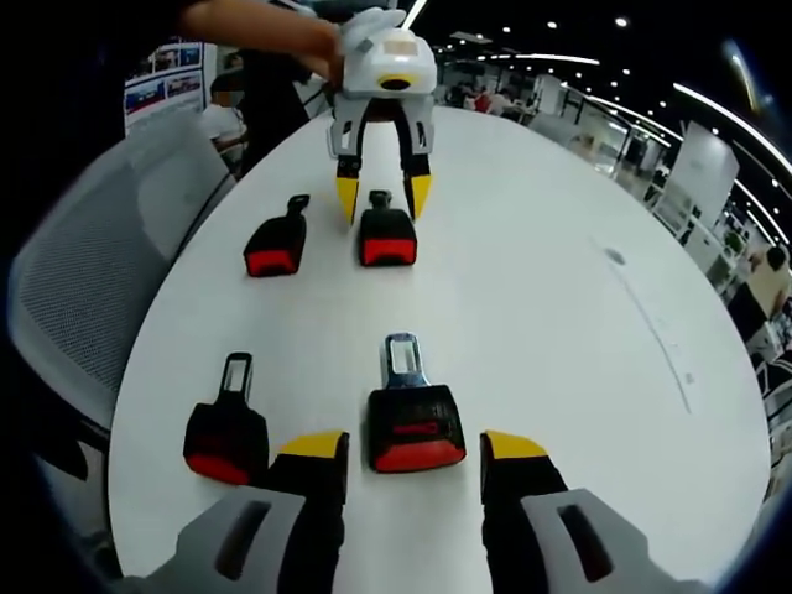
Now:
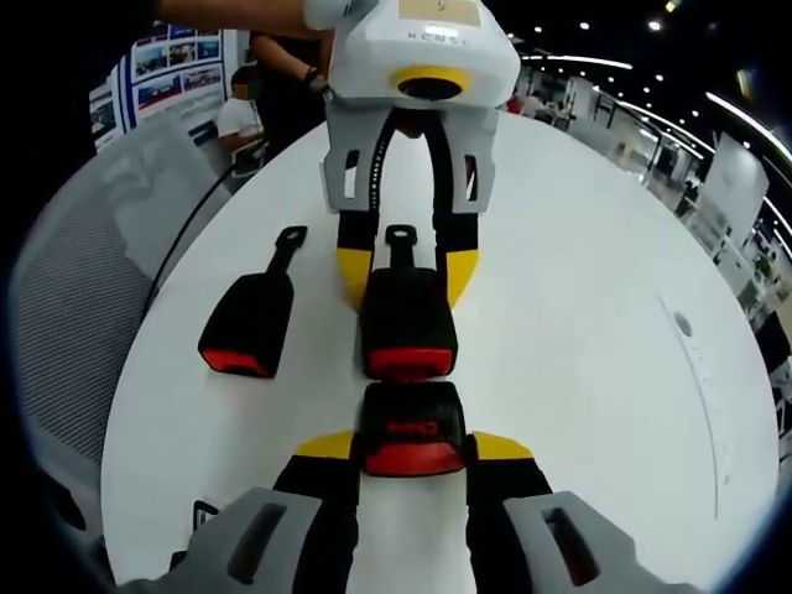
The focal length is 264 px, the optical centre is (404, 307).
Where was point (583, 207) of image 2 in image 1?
[527, 180]
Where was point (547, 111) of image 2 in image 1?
[515, 109]
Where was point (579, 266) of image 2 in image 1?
[515, 215]
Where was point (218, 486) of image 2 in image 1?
[247, 353]
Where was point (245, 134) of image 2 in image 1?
[226, 138]
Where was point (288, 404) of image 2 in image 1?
[307, 289]
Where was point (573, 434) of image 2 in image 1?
[512, 306]
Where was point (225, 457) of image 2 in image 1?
[256, 330]
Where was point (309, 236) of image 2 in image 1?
[312, 201]
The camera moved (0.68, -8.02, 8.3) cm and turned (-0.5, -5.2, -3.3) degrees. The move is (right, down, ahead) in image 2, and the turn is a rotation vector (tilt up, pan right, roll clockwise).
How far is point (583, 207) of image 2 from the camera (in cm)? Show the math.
Same point in image 1: (527, 180)
Lens distortion: too large to triangulate
Estimated depth ≈ 33.8 cm
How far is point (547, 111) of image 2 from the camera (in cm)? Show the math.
Same point in image 1: (515, 109)
Lens distortion: too large to triangulate
Estimated depth ≈ 368.7 cm
